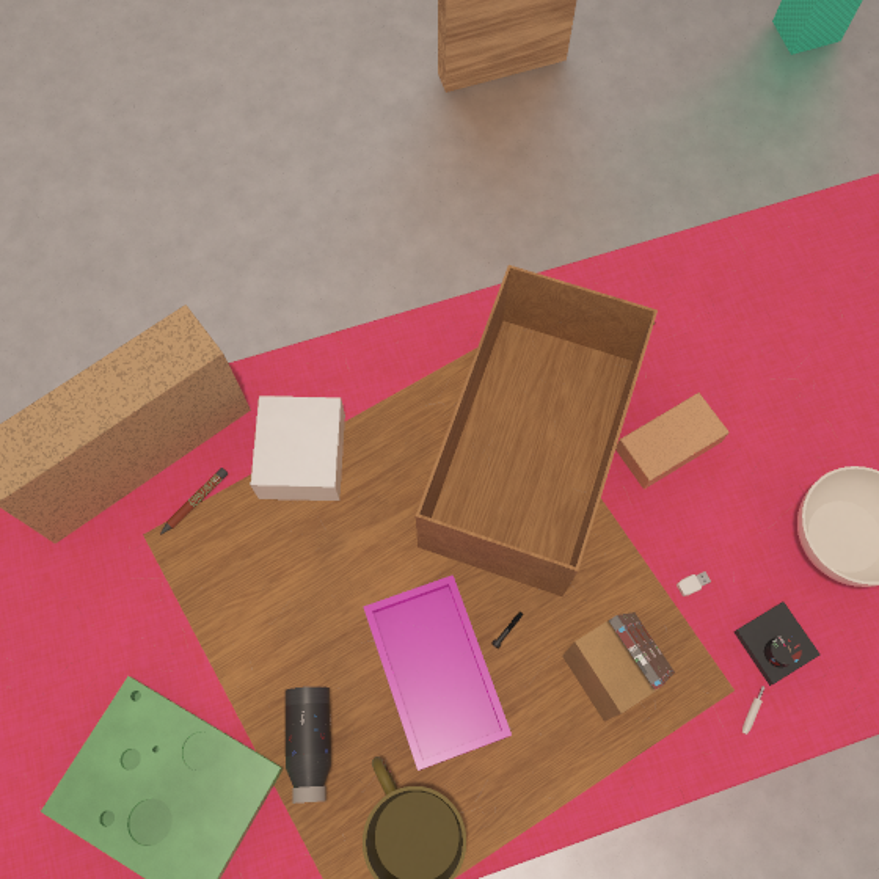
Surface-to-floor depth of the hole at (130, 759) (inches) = 0.3
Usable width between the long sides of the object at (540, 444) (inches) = 5.8
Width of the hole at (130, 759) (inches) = 0.8
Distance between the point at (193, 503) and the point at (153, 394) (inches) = 5.9
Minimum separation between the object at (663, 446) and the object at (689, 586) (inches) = 3.9
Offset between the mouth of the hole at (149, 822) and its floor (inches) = 0.2
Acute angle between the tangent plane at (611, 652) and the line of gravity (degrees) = 90
